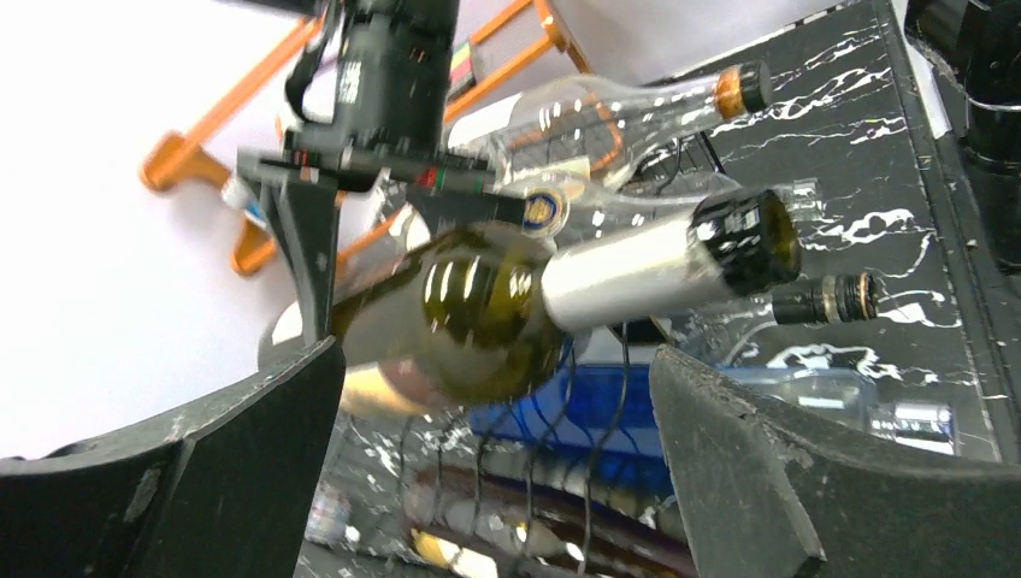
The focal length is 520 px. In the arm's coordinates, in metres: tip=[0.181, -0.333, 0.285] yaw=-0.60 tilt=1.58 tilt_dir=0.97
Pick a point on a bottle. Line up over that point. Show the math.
Bottle: pixel (459, 316)
Going straight down, the gripper lands at: (745, 555)
Offset right in the image: about -0.021 m
Offset up in the image: about 0.031 m
Image right, in the arm's axes = (cos(yaw), sin(yaw)) = (cos(-0.60), sin(-0.60)) = (0.825, -0.565)
Image up, in the arm's axes = (-sin(yaw), cos(yaw)) = (0.565, 0.825)
Move = offset right * image right + offset up * image up = -0.021 * (0.825, -0.565) + 0.031 * (0.565, 0.825) = (0.000, 0.037) m
Goal = tip + move = (0.181, -0.333) + (0.000, 0.037) = (0.181, -0.296) m
Length of the move = sqrt(0.000^2 + 0.037^2) = 0.037 m
Lined up before moving (within 0.02 m)? 0.037 >= 0.02, so no
